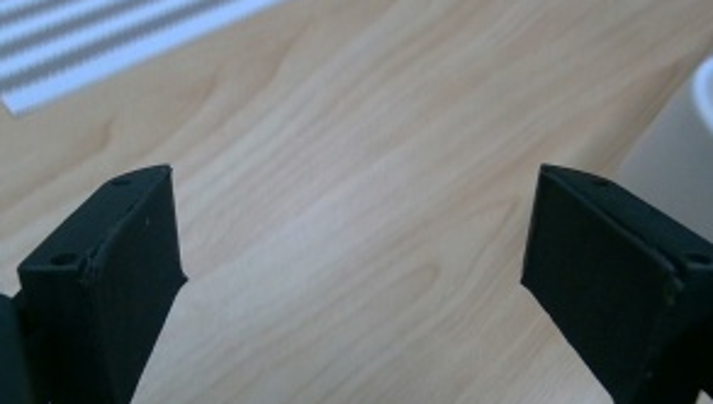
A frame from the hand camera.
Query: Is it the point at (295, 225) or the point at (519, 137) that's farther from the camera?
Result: point at (519, 137)
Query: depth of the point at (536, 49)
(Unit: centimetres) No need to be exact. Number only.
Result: 28
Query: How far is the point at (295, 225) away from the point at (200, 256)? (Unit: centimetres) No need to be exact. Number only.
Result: 3
